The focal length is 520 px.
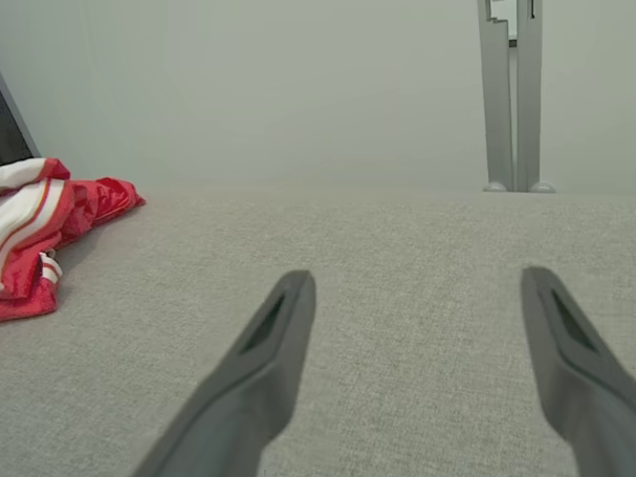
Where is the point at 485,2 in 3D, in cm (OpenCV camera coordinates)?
(21.2, -30.0, 63.3)

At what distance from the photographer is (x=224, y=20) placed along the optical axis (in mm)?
826

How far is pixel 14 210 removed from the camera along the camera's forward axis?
452 mm

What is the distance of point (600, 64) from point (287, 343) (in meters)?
0.664

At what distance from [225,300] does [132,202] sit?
0.831 ft

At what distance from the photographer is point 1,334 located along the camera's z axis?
1.338ft

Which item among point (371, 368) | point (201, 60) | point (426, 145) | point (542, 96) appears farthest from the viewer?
point (201, 60)

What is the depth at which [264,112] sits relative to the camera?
87.8 cm

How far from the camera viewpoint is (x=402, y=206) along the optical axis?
0.449 metres

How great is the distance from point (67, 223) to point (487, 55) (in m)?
0.528

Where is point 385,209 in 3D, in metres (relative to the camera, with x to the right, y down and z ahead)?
(0.059, -0.026, 0.450)

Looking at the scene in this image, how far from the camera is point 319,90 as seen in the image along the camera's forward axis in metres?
0.809

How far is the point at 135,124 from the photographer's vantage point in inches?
40.49

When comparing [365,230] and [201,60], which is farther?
[201,60]

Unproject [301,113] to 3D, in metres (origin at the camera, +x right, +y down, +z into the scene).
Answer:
(-0.025, -0.200, 0.846)

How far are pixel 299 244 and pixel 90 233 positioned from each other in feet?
0.775

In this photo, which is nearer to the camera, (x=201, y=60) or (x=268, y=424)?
(x=268, y=424)

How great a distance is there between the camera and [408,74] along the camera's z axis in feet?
2.389

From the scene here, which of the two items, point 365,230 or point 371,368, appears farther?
point 365,230

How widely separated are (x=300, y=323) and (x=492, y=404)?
0.178 m

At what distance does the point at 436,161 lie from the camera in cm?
77.7

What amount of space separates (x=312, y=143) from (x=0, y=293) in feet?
1.781

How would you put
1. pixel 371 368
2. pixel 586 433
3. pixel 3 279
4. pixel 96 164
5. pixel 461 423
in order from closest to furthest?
pixel 586 433 → pixel 461 423 → pixel 371 368 → pixel 3 279 → pixel 96 164
